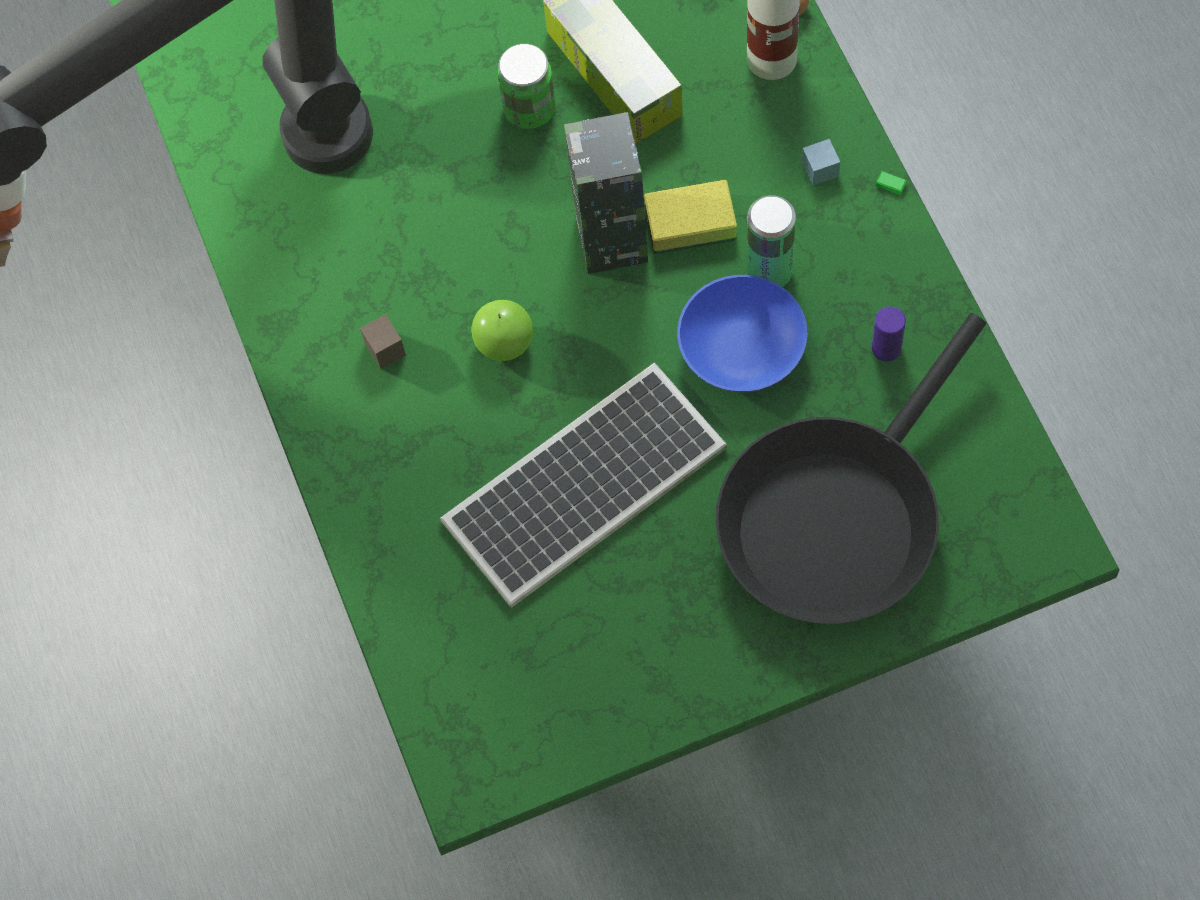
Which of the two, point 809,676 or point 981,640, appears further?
point 981,640

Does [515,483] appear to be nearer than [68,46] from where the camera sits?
No

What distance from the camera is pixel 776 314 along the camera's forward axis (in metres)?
2.711

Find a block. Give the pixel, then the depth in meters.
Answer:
(383, 341), 2.690 meters

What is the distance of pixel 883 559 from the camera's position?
2.595m

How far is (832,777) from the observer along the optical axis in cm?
312.4

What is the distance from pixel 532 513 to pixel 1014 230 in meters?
1.115

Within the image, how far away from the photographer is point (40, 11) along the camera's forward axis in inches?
144.32

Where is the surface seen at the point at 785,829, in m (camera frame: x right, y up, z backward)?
(0.241, -0.492, -3.099)

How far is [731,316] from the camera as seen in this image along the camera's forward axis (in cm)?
272.2

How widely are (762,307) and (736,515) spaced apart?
0.258 metres

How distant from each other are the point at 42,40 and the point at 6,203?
1.144 m

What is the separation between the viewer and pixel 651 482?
263.1cm

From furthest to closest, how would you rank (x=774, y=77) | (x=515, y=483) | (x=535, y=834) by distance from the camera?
(x=535, y=834), (x=774, y=77), (x=515, y=483)

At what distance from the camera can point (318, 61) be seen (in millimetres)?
2656

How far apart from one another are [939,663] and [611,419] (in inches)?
29.31

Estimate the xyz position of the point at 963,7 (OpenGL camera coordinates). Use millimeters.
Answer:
(545, 663, -3583)

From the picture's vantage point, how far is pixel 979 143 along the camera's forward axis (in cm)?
348.9
